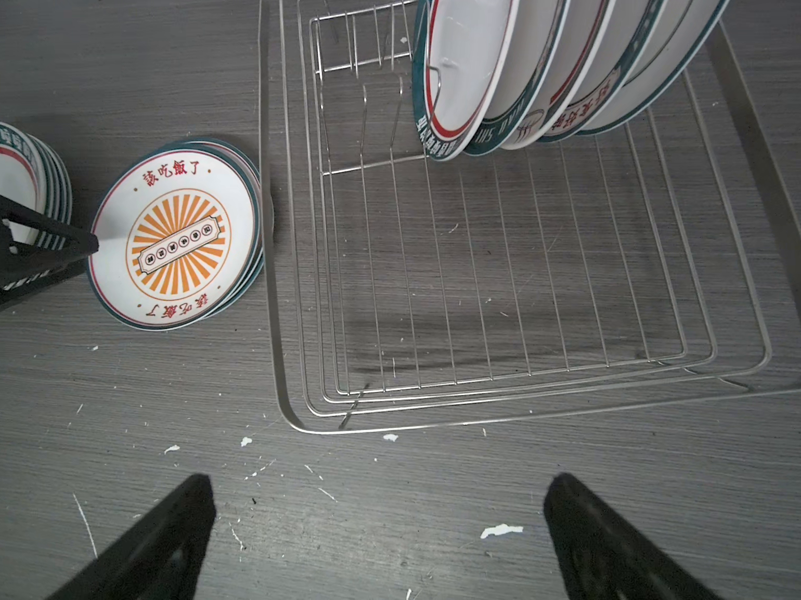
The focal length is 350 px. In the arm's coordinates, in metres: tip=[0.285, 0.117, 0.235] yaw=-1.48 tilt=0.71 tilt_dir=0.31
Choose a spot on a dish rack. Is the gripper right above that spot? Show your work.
Dish rack: pixel (534, 282)
Spot straight below the gripper: (425, 411)
Gap right in the picture ≈ 0.102 m
Gap up in the picture ≈ 0.105 m
Picture right, in the arm's axes = (cos(yaw), sin(yaw)) = (cos(-1.48), sin(-1.48)) = (0.091, -0.996)
Picture up, in the arm's axes = (-sin(yaw), cos(yaw)) = (0.996, 0.091)
Move = gap right × picture right + gap up × picture up = 0.102 × (0.091, -0.996) + 0.105 × (0.996, 0.091) = (0.114, -0.092) m
Target = tip + move = (0.285, 0.117) + (0.114, -0.092) = (0.399, 0.025) m
Distance to move = √(0.114² + (-0.092)²) = 0.146 m
Lined up (within 0.02 m)? 0.146 ≥ 0.02, so no
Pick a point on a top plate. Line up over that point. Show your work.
Top plate: pixel (465, 18)
Spot straight below the gripper: (425, 411)
Gap right in the picture ≈ 0.044 m
Gap up in the picture ≈ 0.276 m
Picture right, in the arm's axes = (cos(yaw), sin(yaw)) = (cos(-1.48), sin(-1.48)) = (0.091, -0.996)
Picture up, in the arm's axes = (-sin(yaw), cos(yaw)) = (0.996, 0.091)
Move = gap right × picture right + gap up × picture up = 0.044 × (0.091, -0.996) + 0.276 × (0.996, 0.091) = (0.279, -0.019) m
Target = tip + move = (0.285, 0.117) + (0.279, -0.019) = (0.564, 0.098) m
Distance to move = √(0.279² + (-0.019)²) = 0.280 m
Lined up to begin with (within 0.02 m)? 0.280 ≥ 0.02, so no
